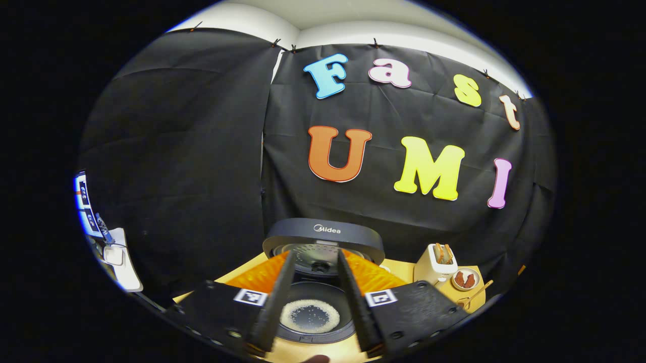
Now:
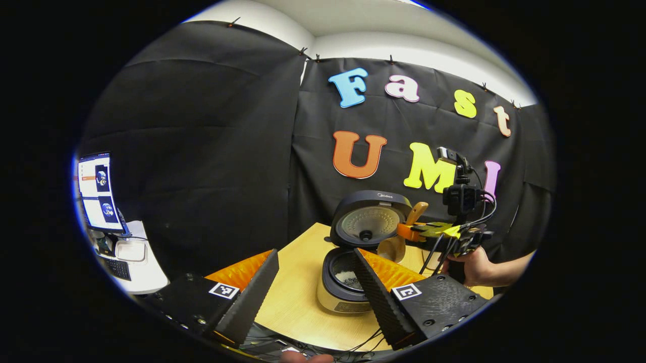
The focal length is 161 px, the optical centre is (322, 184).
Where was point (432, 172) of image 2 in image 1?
[430, 173]
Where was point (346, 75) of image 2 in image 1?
[323, 62]
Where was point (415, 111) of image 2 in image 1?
[406, 98]
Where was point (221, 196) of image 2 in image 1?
[189, 205]
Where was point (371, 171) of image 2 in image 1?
[353, 173]
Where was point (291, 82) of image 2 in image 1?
[261, 76]
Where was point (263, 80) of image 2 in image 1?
[228, 77]
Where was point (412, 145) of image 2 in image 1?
[404, 140]
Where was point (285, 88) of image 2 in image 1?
[255, 84]
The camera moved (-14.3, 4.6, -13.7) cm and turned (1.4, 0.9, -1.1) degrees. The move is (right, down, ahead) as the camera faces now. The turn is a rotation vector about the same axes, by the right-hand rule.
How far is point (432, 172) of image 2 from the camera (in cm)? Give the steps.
In image 1: (430, 173)
Lens distortion: too large to triangulate
Depth ~ 77.0 cm
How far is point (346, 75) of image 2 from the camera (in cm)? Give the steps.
In image 1: (323, 62)
Lens distortion: too large to triangulate
Depth ~ 81.3 cm
